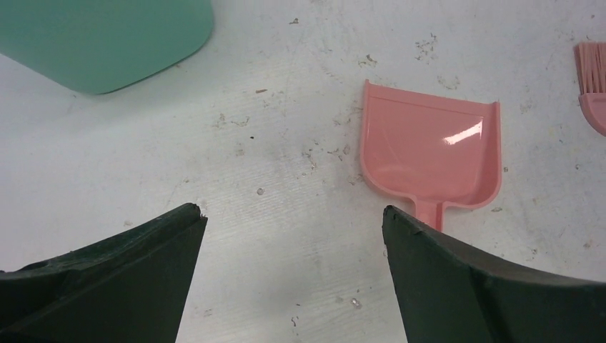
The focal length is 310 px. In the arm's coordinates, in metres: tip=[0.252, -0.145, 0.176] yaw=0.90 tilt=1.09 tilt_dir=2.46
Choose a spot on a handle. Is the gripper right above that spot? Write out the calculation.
Handle: at (428, 210)
Spot straight below the gripper: (292, 225)
Error right in the image ≈ 0.131 m
Error up in the image ≈ 0.015 m
Image right, in the arm's axes = (cos(yaw), sin(yaw)) = (cos(0.90), sin(0.90)) = (0.622, 0.783)
Image up, in the arm's axes = (-sin(yaw), cos(yaw)) = (-0.783, 0.622)
Move = error right × image right + error up × image up = 0.131 × (0.622, 0.783) + 0.015 × (-0.783, 0.622) = (0.070, 0.112) m
New position = tip + move = (0.252, -0.145) + (0.070, 0.112) = (0.322, -0.033) m
Length of the move = √(0.070² + 0.112²) = 0.132 m
Lined up (within 0.02 m)? 0.132 ≥ 0.02, so no
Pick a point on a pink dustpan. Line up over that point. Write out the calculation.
Pink dustpan: at (430, 146)
Spot straight below the gripper: (292, 225)
Error right in the image ≈ 0.146 m
Error up in the image ≈ 0.085 m
Image right, in the arm's axes = (cos(yaw), sin(yaw)) = (cos(0.90), sin(0.90)) = (0.622, 0.783)
Image up, in the arm's axes = (-sin(yaw), cos(yaw)) = (-0.783, 0.622)
Move = error right × image right + error up × image up = 0.146 × (0.622, 0.783) + 0.085 × (-0.783, 0.622) = (0.024, 0.167) m
New position = tip + move = (0.252, -0.145) + (0.024, 0.167) = (0.276, 0.022) m
Length of the move = √(0.024² + 0.167²) = 0.169 m
Lined up before the move (within 0.02 m)? 0.169 ≥ 0.02, so no
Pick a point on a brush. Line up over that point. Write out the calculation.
Brush: at (589, 50)
Spot straight below the gripper: (292, 225)
Error right in the image ≈ 0.336 m
Error up in the image ≈ 0.201 m
Image right, in the arm's axes = (cos(yaw), sin(yaw)) = (cos(0.90), sin(0.90)) = (0.622, 0.783)
Image up, in the arm's axes = (-sin(yaw), cos(yaw)) = (-0.783, 0.622)
Move = error right × image right + error up × image up = 0.336 × (0.622, 0.783) + 0.201 × (-0.783, 0.622) = (0.052, 0.388) m
New position = tip + move = (0.252, -0.145) + (0.052, 0.388) = (0.304, 0.243) m
Length of the move = √(0.052² + 0.388²) = 0.391 m
Lined up before the move (within 0.02 m)? 0.391 ≥ 0.02, so no
